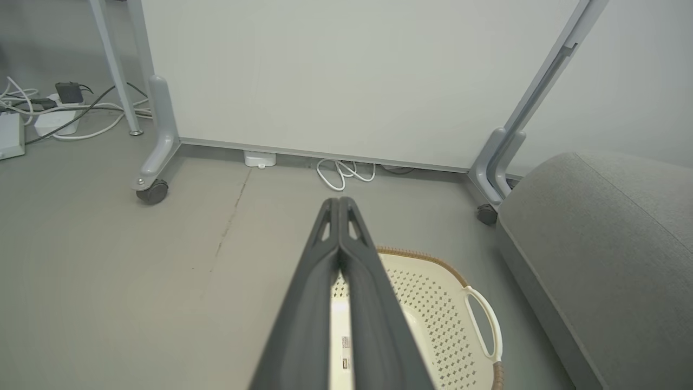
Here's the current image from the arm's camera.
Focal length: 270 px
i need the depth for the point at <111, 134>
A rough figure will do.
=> ~79cm.
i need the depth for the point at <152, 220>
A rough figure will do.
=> ~59cm.
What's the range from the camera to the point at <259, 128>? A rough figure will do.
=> ~73cm.
